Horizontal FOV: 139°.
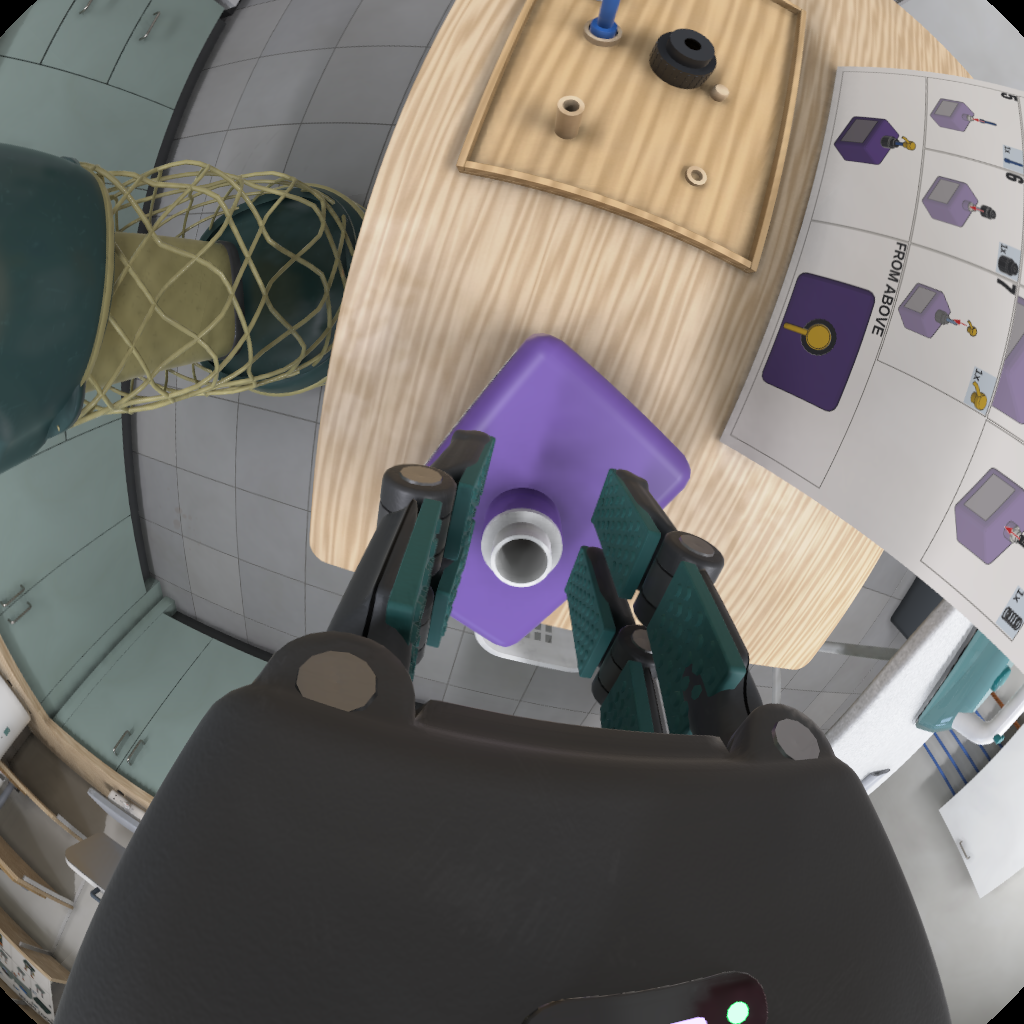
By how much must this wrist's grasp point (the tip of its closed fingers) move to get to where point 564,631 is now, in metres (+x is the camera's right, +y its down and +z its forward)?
(0.153, 0.353, 1.110)

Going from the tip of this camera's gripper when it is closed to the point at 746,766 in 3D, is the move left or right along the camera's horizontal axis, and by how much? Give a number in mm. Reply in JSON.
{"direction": "right", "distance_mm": 19}

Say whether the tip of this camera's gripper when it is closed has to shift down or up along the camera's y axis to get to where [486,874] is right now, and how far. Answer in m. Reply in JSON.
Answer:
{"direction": "down", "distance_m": 0.016}

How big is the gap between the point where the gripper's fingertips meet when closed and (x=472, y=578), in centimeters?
10.6

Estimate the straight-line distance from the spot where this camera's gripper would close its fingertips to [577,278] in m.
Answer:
0.229

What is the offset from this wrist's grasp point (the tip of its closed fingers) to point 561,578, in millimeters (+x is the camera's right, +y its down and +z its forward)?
(20, 26, 96)

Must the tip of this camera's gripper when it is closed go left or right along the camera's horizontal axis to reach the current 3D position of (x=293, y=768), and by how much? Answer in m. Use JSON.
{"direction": "left", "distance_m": 0.023}

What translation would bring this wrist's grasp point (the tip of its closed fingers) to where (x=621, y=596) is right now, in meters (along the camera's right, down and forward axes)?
(0.021, 0.011, -0.026)

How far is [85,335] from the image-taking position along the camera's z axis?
0.819 feet

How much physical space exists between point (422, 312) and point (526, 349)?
0.473 ft

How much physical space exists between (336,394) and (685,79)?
375 millimetres

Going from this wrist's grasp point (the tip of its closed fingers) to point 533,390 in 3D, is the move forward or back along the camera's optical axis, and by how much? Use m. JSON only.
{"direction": "forward", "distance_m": 0.055}

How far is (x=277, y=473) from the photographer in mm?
1202

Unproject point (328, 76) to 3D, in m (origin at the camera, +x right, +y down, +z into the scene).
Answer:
(-0.536, -1.271, 0.664)

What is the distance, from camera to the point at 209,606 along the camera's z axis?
1471mm

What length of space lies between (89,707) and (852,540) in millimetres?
2081

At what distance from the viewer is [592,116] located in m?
0.206

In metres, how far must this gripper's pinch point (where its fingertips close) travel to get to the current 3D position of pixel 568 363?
0.093

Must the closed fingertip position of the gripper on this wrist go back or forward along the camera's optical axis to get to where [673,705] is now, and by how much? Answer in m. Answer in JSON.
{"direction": "back", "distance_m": 0.062}

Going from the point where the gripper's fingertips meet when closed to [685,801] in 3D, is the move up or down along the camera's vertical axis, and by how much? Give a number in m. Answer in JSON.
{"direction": "down", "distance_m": 0.017}
